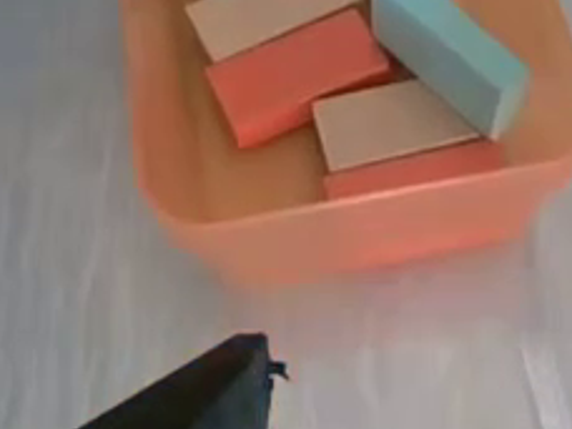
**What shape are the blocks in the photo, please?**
Rectangular

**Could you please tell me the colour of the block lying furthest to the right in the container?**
Light blue-green

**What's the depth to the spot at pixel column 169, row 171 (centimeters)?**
I'd say 24.9 cm.

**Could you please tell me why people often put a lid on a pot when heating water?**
A lid keeps the heat in, so the water boils faster.

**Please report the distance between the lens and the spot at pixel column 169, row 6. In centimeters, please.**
The spot at pixel column 169, row 6 sits about 31.0 cm away.

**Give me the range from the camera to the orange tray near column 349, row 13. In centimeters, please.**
Its depth is about 29.9 cm.

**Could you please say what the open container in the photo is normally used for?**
Holding or storing small items

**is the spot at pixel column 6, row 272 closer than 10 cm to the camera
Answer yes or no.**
no

